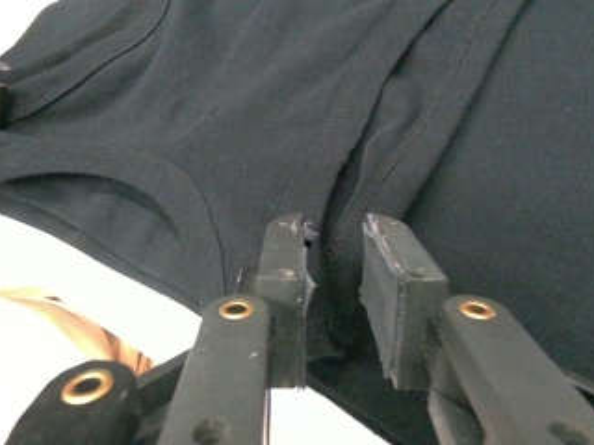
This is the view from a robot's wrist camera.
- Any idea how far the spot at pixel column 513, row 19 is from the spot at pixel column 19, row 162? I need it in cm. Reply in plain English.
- Around 23.3 cm, point to point.
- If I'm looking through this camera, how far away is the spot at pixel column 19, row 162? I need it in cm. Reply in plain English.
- That's 19.9 cm.
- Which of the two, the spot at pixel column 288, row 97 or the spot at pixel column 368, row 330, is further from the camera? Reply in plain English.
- It would be the spot at pixel column 288, row 97.
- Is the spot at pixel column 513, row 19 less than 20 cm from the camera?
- Yep
